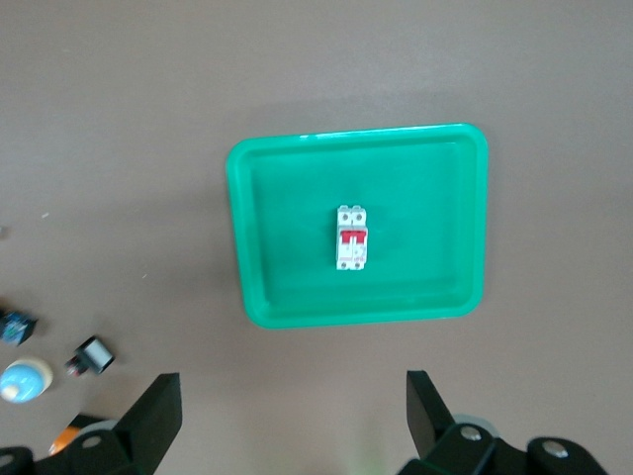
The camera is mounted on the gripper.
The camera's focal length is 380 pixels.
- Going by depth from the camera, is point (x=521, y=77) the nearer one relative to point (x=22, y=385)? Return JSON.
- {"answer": true}
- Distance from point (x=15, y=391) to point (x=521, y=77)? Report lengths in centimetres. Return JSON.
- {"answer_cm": 83}
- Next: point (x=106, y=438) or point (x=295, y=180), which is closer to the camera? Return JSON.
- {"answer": "point (x=106, y=438)"}
